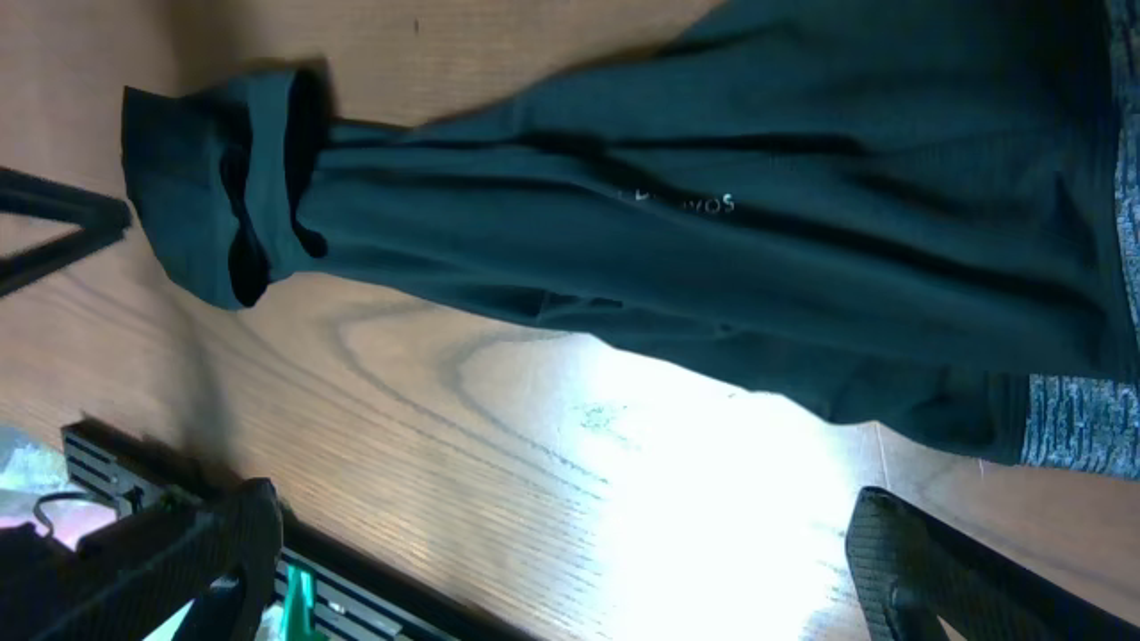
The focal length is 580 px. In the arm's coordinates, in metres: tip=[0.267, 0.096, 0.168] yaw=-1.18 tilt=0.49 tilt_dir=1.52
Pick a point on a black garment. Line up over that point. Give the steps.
Black garment: at (793, 203)
Spot straight below the gripper: (738, 326)
Gap right in the image ~ 0.017 m
Gap up in the image ~ 0.049 m
Image right, in the arm's axes = (cos(yaw), sin(yaw)) = (cos(-1.18), sin(-1.18)) = (0.381, -0.925)
Image up, in the arm's axes = (-sin(yaw), cos(yaw)) = (0.925, 0.381)
Move = gap right * image right + gap up * image up = 0.017 * (0.381, -0.925) + 0.049 * (0.925, 0.381) = (0.052, 0.003) m
Goal = tip + move = (0.267, 0.096) + (0.052, 0.003) = (0.319, 0.099) m
Length of the move = sqrt(0.052**2 + 0.003**2) = 0.052 m
Lined up before moving (within 0.02 m)? 0.052 >= 0.02, so no
